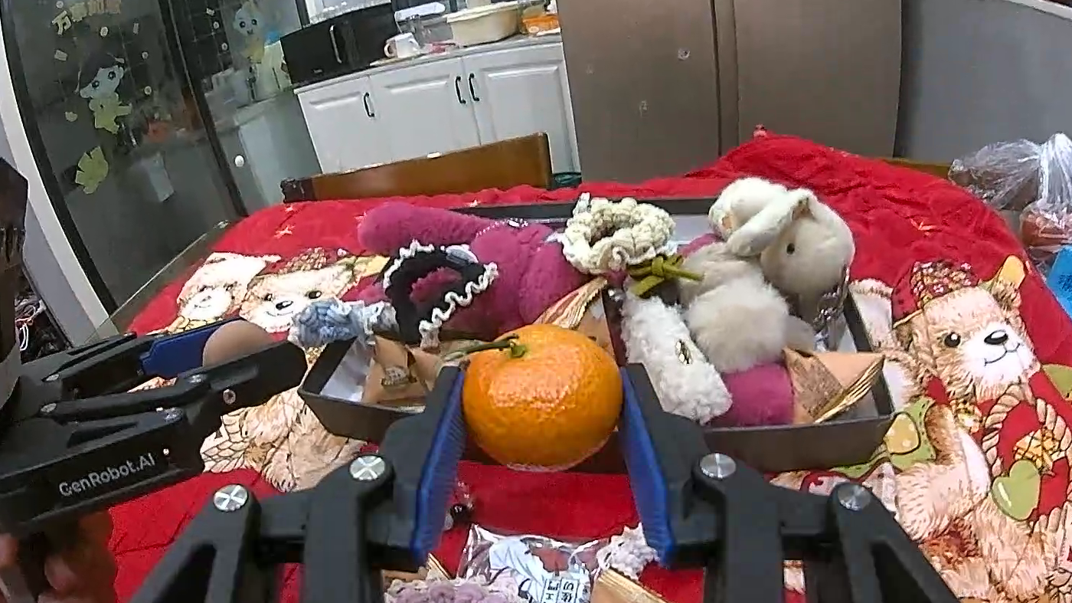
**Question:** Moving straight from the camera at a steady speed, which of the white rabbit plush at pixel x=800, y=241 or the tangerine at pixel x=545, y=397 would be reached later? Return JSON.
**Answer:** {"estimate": "the white rabbit plush"}

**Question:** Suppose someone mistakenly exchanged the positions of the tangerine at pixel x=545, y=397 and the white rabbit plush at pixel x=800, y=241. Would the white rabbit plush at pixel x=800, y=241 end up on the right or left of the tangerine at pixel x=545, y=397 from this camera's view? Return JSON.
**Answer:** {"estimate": "left"}

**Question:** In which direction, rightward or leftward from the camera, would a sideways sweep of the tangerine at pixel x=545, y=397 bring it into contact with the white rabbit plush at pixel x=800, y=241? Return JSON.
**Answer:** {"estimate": "rightward"}

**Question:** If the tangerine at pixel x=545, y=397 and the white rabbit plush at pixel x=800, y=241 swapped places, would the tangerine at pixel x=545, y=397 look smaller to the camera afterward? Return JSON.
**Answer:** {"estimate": "yes"}

